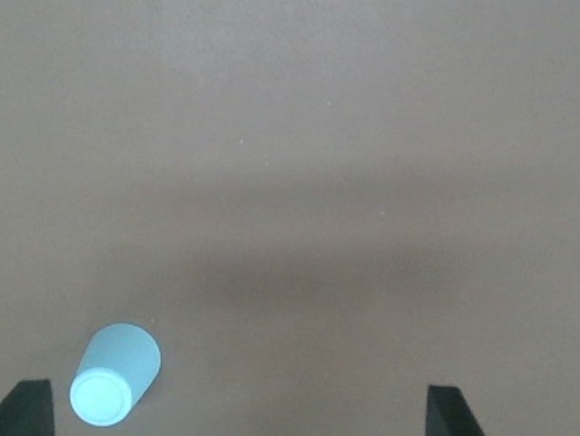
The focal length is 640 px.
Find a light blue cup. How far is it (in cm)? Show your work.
Pixel: (117, 369)
Endpoints: (83, 418), (142, 329)
Apparent span = sqrt((142 - 83)^2 + (418 - 329)^2) = 107 px
True span ≈ 9.9 cm
Distance = focal length * true span / apparent span = 640 * 9.9 / 107 = 59.2 cm
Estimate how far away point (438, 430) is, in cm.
14.0
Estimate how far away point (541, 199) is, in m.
0.62
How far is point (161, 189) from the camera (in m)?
0.62
